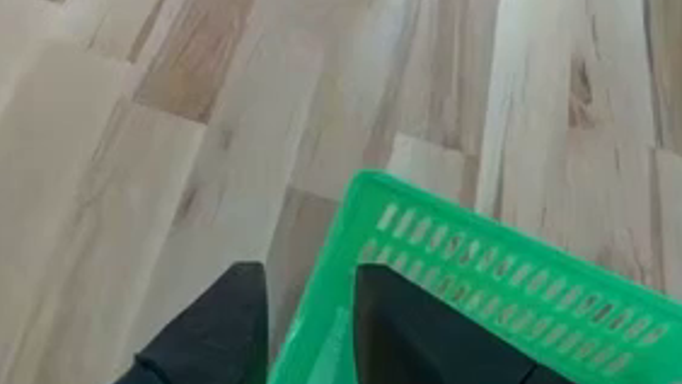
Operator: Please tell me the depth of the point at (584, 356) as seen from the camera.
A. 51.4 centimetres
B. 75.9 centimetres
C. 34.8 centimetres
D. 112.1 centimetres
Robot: C. 34.8 centimetres
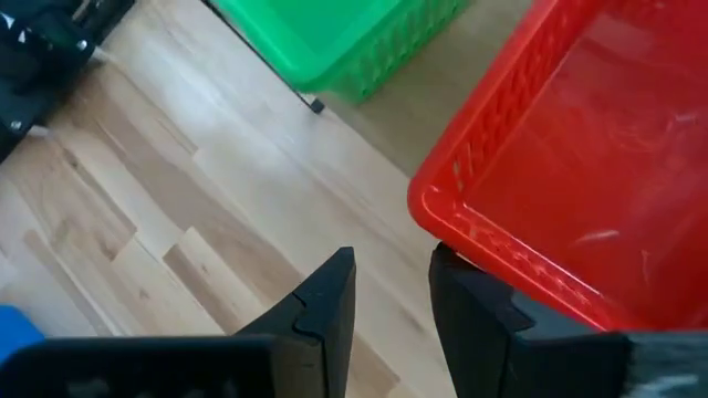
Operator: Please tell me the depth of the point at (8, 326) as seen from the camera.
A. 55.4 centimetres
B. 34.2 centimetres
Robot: B. 34.2 centimetres
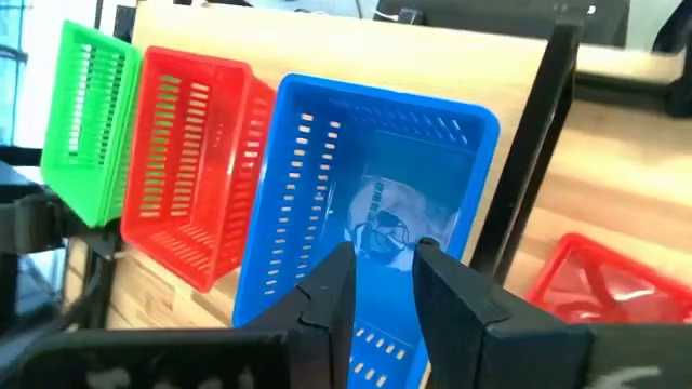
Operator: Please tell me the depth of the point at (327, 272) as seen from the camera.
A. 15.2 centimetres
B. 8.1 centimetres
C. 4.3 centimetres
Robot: B. 8.1 centimetres
